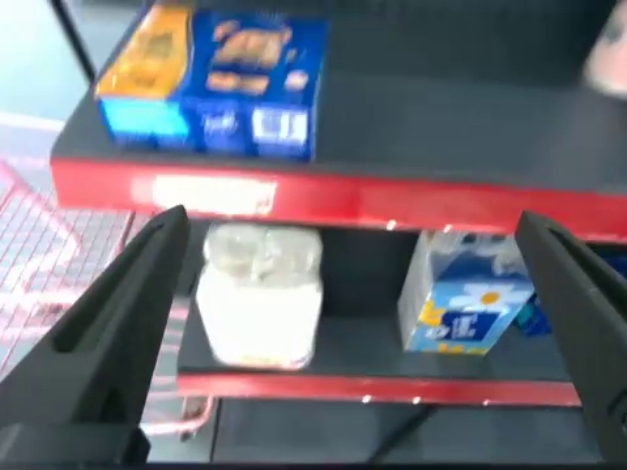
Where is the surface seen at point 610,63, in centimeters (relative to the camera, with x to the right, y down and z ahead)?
(29.6, -17.1, 41.6)

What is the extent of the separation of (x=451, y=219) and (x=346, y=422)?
87.3cm

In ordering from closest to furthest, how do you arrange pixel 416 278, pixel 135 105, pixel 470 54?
pixel 135 105
pixel 470 54
pixel 416 278

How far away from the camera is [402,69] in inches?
17.42

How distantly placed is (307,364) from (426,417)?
1.802ft

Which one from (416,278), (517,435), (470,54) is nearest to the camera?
(470,54)

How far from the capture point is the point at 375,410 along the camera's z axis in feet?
3.597

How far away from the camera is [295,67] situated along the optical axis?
1.119 ft

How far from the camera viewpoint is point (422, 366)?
0.701 m

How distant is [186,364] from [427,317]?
39.7 cm

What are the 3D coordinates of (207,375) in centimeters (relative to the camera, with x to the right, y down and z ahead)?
(-17.5, 23.1, 70.1)

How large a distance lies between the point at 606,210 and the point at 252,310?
421 millimetres

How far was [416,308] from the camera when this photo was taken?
64.9 centimetres

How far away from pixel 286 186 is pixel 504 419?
104.2 centimetres

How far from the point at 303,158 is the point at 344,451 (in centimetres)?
91.7

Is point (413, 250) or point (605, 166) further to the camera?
point (413, 250)

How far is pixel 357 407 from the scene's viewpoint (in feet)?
3.603

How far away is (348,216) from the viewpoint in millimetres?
362

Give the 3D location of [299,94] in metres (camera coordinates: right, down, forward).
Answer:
(-0.010, -0.105, 0.320)

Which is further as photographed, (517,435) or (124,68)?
(517,435)

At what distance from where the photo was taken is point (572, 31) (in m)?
0.500

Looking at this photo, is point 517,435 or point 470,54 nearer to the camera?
point 470,54

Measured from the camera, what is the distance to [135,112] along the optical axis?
32.5cm
